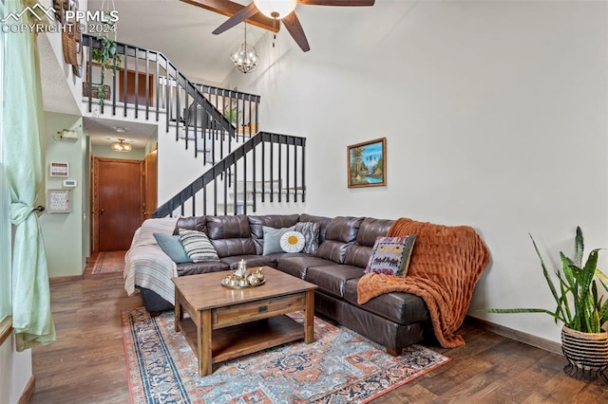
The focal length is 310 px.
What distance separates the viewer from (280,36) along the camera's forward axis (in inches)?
239

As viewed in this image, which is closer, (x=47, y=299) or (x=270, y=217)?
(x=47, y=299)

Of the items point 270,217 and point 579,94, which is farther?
point 270,217

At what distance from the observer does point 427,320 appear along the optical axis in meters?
2.37

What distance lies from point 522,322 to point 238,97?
19.3 ft

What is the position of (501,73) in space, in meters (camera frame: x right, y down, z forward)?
(1.71, -1.11, 2.69)

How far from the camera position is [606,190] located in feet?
6.95

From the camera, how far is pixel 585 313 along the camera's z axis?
201cm

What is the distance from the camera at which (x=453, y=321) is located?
2455mm

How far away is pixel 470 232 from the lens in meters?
2.78

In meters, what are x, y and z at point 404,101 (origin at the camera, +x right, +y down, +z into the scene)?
(1.15, -1.16, 3.57)

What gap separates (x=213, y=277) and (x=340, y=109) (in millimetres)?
3018

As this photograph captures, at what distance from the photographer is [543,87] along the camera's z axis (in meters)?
2.43

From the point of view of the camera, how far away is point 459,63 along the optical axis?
3.01 m

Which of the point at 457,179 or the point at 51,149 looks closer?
the point at 457,179

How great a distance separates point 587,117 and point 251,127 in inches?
217

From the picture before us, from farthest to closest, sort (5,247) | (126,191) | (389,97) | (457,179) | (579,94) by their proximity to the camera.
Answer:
(126,191) → (389,97) → (457,179) → (579,94) → (5,247)

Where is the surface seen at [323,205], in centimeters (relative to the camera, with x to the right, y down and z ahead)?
(30, 5, 485)

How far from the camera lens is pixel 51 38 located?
249 centimetres

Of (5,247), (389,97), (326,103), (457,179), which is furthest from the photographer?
(326,103)

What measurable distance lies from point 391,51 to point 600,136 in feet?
7.51

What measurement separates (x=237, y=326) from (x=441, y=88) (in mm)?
3006

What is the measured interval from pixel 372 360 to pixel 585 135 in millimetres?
2215
